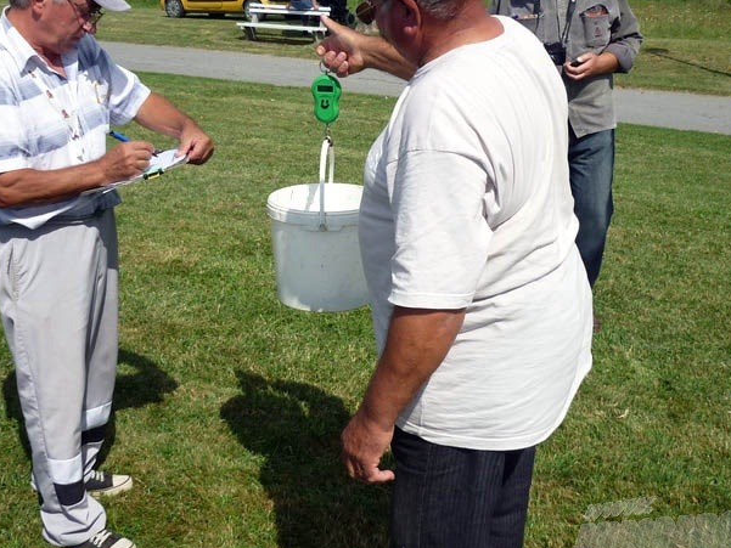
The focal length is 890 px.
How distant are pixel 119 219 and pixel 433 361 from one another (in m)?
5.27

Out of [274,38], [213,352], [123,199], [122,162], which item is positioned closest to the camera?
[122,162]

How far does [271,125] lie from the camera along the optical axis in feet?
34.0

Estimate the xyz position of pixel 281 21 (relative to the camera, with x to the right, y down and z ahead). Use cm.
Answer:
(-216, -651, 2268)

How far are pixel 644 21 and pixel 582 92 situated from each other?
75.6ft

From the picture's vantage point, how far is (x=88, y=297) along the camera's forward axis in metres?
2.89

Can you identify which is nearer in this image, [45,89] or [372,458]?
[372,458]

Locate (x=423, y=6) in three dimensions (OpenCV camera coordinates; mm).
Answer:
(121, -555, 1830)

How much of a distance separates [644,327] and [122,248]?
341cm

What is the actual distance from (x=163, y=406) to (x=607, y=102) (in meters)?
2.60

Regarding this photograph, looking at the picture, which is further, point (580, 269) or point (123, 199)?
point (123, 199)

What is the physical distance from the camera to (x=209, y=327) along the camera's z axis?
486cm

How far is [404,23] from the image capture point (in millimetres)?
1874

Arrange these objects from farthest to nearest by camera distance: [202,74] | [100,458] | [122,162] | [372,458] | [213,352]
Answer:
[202,74], [213,352], [100,458], [122,162], [372,458]

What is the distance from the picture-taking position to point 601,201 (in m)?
4.46

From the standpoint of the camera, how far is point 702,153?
9.92 m

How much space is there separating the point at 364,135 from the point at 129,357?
6006 millimetres

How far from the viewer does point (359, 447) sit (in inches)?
79.6

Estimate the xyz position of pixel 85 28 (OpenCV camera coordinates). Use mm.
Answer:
(-859, -754, 2702)

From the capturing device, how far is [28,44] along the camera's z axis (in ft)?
8.59

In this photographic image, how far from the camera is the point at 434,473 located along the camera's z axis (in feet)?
6.71

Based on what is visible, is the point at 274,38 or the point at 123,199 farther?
the point at 274,38

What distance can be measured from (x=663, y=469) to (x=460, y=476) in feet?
6.28
